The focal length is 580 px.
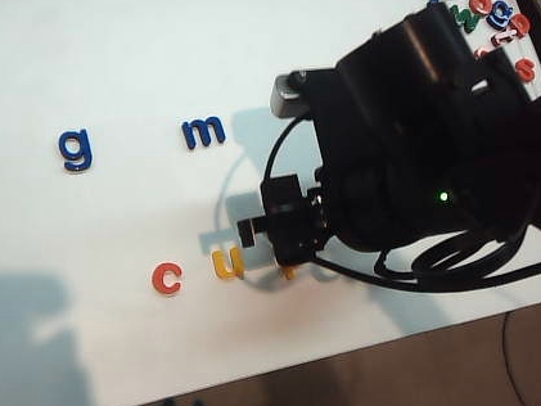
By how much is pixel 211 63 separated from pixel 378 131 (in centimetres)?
25.0

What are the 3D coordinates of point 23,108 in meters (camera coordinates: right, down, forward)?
(-0.192, -0.073, 0.444)

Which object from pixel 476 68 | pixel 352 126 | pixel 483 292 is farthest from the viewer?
pixel 483 292

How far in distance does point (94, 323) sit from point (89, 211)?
84mm

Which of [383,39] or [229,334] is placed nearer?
[383,39]

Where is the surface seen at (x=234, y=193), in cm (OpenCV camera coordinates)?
(-3.0, -0.8, 48.2)

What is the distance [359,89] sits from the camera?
0.960ft

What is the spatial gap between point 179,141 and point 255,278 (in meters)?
0.128

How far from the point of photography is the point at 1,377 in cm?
39.5

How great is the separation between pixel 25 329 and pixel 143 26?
264mm

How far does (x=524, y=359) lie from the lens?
4.510 feet

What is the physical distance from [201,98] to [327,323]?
215 millimetres

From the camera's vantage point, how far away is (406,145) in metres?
0.291

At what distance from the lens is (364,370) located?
1.247m

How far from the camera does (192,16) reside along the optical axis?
1.676 ft

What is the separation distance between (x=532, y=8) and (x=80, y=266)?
538 millimetres

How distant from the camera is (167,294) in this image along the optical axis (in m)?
0.444

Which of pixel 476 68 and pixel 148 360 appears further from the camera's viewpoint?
pixel 148 360

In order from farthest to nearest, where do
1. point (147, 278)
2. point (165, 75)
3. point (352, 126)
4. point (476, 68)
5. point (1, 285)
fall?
point (165, 75) > point (147, 278) > point (1, 285) > point (352, 126) > point (476, 68)

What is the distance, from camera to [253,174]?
49.2 cm

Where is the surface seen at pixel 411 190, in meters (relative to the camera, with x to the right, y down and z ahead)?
(0.073, -0.006, 0.306)

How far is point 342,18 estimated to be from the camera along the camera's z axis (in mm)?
561

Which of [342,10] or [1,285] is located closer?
[1,285]
